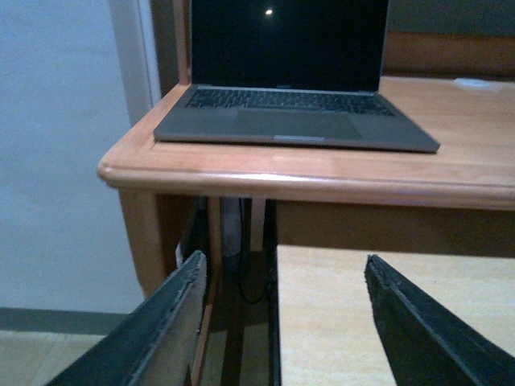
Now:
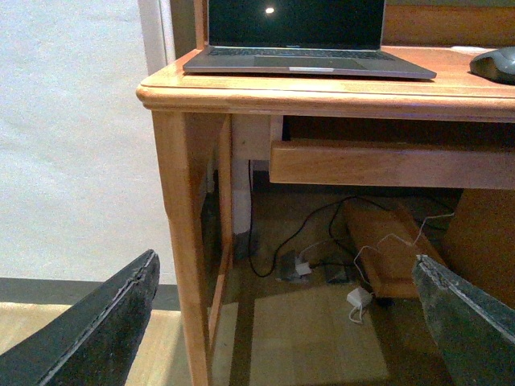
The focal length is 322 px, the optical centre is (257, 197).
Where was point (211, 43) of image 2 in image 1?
[194, 79]
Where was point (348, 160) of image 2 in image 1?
[338, 242]
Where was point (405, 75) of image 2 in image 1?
[405, 146]
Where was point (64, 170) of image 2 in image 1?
[40, 203]
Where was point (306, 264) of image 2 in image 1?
hidden
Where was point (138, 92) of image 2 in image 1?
[99, 172]
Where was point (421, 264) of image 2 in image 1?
on the gripper
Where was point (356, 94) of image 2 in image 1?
[348, 180]
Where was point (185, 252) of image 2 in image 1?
hidden
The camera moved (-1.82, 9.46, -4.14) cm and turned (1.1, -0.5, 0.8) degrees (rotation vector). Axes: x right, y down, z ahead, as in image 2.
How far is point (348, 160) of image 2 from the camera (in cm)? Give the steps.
Match in image 1: (338, 242)
Lens distortion: small
Without the rotation = (338, 242) rotated by (-1.1, 0.5, -0.8) degrees = (342, 247)
Shift in y = 247 - 160 = 87 px
Pixels from centre = 247 - 197 = 50 px
Depth = (focal length * move down - pixels from centre * move ahead) / shift = (322 * 9.46 - 50 * (-4.14)) / 87 = (3046.12 - (-207)) / 87 = 3253.12 / 87 = 37.4 cm
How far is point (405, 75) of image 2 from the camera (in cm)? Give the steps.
Match in image 1: (405, 146)
Lens distortion: small
Without the rotation = (405, 146) rotated by (-1.1, 0.5, -0.8) degrees = (407, 150)
Shift in y = 150 - 75 = 75 px
Pixels from centre = 150 - 197 = -47 px
Depth = (focal length * move down - pixels from centre * move ahead) / shift = (322 * 9.46 - (-47) * (-4.14)) / 75 = (3046.12 - 194.58) / 75 = 2851.54 / 75 = 38.0 cm
